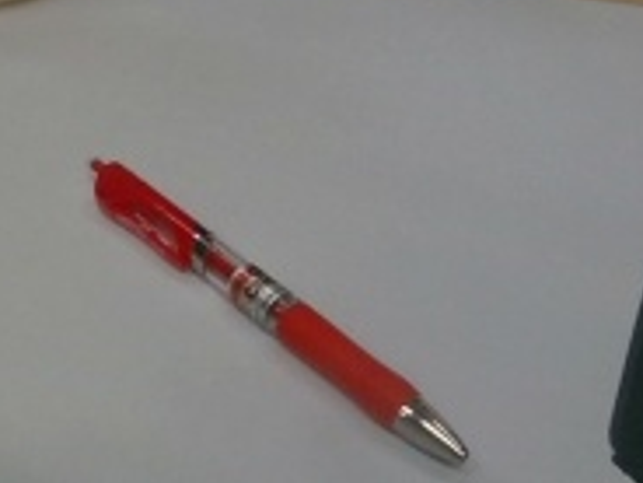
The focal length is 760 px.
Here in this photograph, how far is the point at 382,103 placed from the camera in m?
0.307

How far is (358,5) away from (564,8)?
0.095 metres

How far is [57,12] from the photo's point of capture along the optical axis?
0.353 m

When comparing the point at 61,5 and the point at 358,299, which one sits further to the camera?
the point at 61,5

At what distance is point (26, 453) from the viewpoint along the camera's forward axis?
0.168 meters

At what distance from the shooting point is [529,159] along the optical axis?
0.932 ft

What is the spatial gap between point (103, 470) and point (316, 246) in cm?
9.8

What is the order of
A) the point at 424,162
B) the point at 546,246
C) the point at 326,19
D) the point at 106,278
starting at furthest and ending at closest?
the point at 326,19
the point at 424,162
the point at 546,246
the point at 106,278

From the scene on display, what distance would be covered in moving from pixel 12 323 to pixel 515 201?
0.164 m

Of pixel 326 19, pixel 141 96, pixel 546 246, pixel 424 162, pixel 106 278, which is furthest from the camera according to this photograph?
pixel 326 19

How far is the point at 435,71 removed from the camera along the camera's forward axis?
0.330 m

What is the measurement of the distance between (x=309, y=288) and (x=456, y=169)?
0.268ft

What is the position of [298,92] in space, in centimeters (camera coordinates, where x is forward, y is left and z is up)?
(30.9, 1.0, 5.9)

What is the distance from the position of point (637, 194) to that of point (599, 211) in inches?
0.73

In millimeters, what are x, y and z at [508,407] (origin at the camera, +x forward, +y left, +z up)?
(197, -44, -41)

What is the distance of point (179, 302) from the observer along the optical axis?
0.694 ft

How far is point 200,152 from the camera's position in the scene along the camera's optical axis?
0.270m

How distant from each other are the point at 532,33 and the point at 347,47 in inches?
3.28

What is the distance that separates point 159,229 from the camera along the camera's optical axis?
225 mm

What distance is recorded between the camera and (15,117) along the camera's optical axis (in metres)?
0.278

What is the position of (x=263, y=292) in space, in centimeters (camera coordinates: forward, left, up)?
(20.4, 1.6, -1.4)

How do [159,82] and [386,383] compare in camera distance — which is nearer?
[386,383]

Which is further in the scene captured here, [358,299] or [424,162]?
[424,162]
